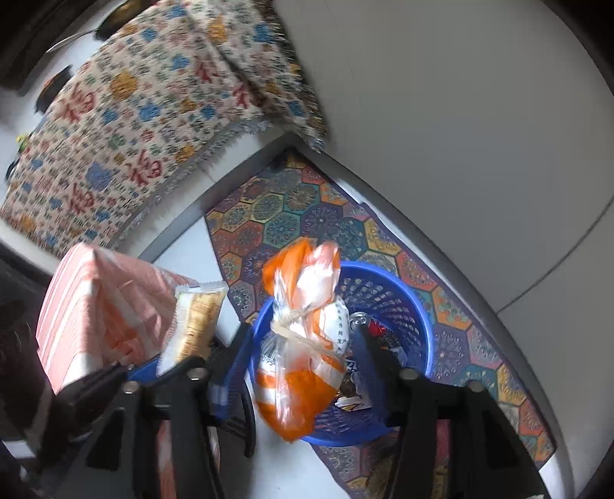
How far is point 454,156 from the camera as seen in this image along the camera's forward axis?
230mm

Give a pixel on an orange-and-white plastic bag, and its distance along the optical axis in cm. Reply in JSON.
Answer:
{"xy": [302, 345], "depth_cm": 10.0}

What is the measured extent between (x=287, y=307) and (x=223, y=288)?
0.268 feet

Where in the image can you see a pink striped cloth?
(99, 307)

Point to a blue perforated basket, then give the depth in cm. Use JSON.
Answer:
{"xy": [406, 303], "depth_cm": 28.2}

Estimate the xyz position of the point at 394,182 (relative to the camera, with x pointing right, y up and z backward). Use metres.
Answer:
(0.183, 0.163, -0.427)

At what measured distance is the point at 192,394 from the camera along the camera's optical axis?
0.201 ft

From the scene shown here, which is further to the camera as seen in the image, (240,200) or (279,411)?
(240,200)

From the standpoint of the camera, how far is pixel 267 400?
94mm

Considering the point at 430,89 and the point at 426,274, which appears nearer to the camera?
the point at 430,89

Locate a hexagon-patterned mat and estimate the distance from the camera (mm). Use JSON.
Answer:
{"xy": [291, 215], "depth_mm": 727}

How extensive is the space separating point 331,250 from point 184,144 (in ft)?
2.445

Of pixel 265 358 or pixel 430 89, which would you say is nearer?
pixel 265 358

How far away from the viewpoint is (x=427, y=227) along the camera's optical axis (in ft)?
1.362

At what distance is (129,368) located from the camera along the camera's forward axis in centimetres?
12.0

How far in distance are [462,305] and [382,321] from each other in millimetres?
203

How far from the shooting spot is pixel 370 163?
45.8 centimetres

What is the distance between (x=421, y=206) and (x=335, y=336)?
14.86 inches

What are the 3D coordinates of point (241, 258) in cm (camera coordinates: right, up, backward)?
(-19.4, 1.9, -72.6)

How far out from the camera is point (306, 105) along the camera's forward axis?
1.459ft

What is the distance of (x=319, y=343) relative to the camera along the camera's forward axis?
0.330ft
